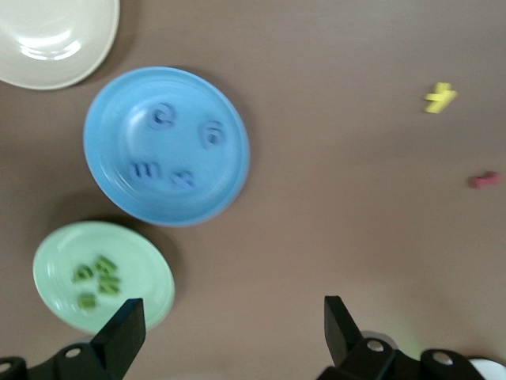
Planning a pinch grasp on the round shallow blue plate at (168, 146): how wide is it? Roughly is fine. 20 cm
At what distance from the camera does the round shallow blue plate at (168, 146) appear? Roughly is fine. 39 cm
